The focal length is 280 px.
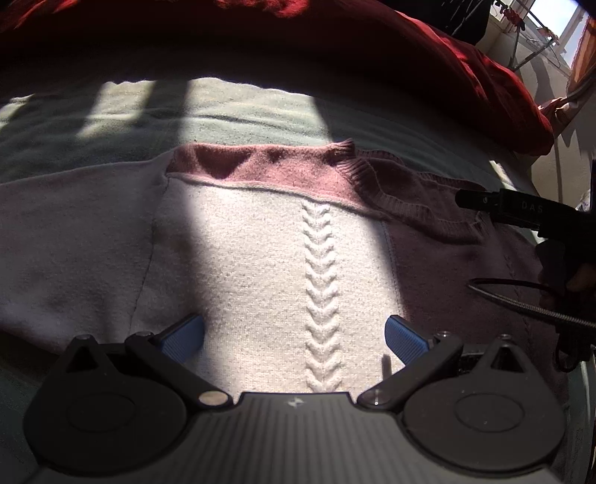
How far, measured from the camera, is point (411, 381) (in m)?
0.067

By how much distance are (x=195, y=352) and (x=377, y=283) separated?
0.122 metres

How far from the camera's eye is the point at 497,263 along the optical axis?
23.6 centimetres

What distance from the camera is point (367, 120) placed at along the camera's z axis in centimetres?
31.5

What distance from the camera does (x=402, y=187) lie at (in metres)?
0.243

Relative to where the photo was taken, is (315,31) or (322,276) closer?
(322,276)

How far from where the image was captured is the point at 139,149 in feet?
0.651

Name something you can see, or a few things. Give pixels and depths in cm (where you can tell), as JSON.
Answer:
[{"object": "collar", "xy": [417, 208], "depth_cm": 22.4}, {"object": "braided cable stitch", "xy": [320, 282]}, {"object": "knitted sweater", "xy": [282, 253], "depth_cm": 17.4}]

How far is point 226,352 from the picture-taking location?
13.2cm

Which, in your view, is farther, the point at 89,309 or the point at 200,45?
the point at 200,45

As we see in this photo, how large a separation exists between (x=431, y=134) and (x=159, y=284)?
0.408 meters

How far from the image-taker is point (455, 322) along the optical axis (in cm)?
17.9

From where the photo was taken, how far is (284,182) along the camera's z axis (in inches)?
8.21

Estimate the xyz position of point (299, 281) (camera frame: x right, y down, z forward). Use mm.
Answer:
(3, 18, 166)

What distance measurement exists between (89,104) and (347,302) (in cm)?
34.0

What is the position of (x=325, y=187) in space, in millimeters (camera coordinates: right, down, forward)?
(24, -52, 218)

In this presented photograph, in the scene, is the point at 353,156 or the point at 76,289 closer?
the point at 76,289

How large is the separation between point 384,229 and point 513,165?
0.557m
